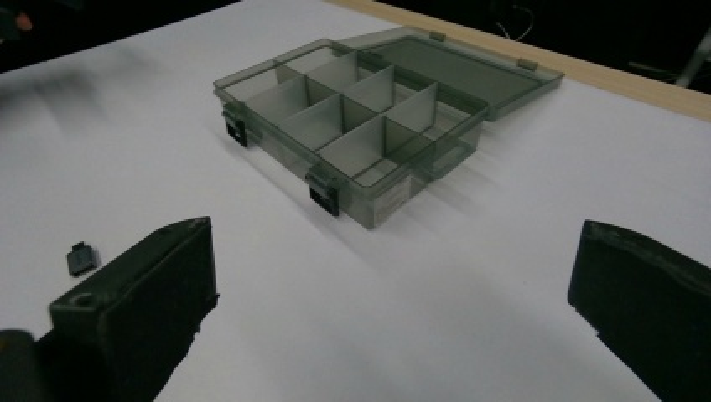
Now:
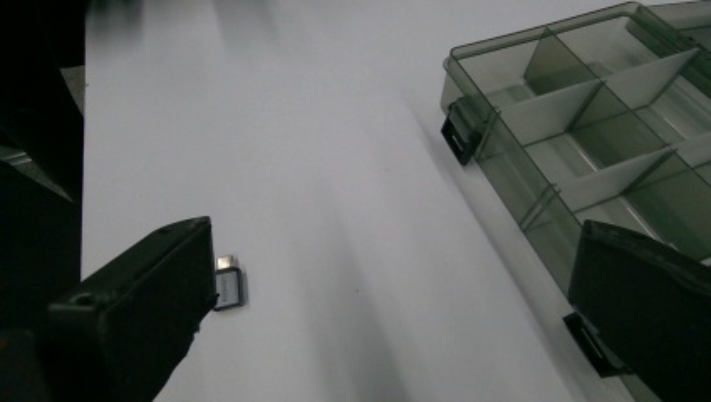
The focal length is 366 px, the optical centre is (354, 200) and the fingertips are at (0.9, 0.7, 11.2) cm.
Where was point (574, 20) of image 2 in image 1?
[291, 54]
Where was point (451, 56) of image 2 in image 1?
[216, 87]
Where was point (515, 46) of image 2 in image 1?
[259, 74]
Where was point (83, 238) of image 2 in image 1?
out of view
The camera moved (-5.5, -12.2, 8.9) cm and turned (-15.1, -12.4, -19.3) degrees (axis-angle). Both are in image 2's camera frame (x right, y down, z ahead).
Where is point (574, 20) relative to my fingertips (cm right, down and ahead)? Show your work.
Same point in image 1: (291, 54)
Lens distortion: small
With the camera's turn undone = (291, 54) rotated by (15.1, 12.4, 19.3) degrees = (444, -74)
Disparity in x = 444 - 574 = -130 px
Pixels from centre = 444 - 354 = 90 px
Depth = (focal length × move right - pixels from centre × move ahead) / disparity = (366 × (-5.5) - 90 × 8.9) / (-130) = (-2013 - 801) / (-130) = -2814 / (-130) = 21.6 cm
Right of the camera ≈ 13.1 cm
Down from the camera ≈ -10.8 cm
Offset = (right, down, depth) - fingertips = (13.1, -10.8, 21.6) - (0.9, 0.7, 11.2) = (12.2, -11.5, 10.4) cm
Between the fingers? no
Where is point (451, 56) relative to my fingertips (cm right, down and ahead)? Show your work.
Same point in image 1: (216, 87)
Lens distortion: small
With the camera's turn undone = (216, 87) rotated by (15.1, 12.4, 19.3) degrees = (352, -52)
Disparity in y = -52 - 56 = -108 px
Pixels from centre = -52 - 200 = -252 px
Depth = (focal length × move down - pixels from centre × move ahead) / disparity = (366 × (-12.2) - (-252) × 8.9) / (-108) = (-4465.2 - (-2242.8)) / (-108) = -2222.4 / (-108) = 20.6 cm
Right of the camera = (x - centre x) × depth / focal length = (451 - 354) × 20.6 / 366 = 5.5 cm
Down from the camera = (y - centre y) × depth / focal length = (56 - 200) × 20.6 / 366 = -8.1 cm
Offset = (right, down, depth) - fingertips = (5.5, -8.1, 20.6) - (0.9, 0.7, 11.2) = (4.6, -8.8, 9.4) cm
Between the fingers? no
